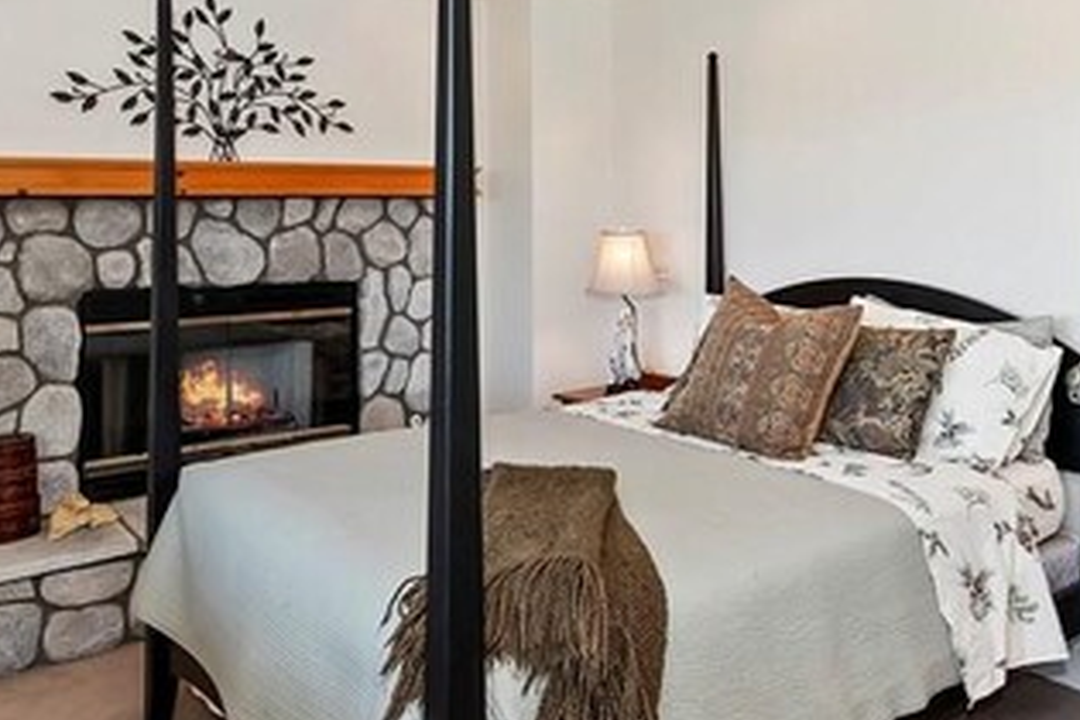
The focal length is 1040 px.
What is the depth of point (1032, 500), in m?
2.778
